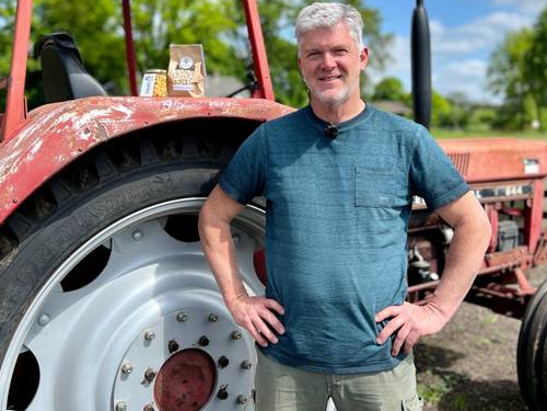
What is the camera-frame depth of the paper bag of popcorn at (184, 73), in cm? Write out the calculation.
Edges: (186, 44), (186, 96)
Actual span across the view ~ 19.2 cm
Apparent span = 96 - 44 = 52 px
Focal length ~ 720 px
Depth = focal length * actual span / apparent span = 720 * 19.2 / 52 = 265.8 cm
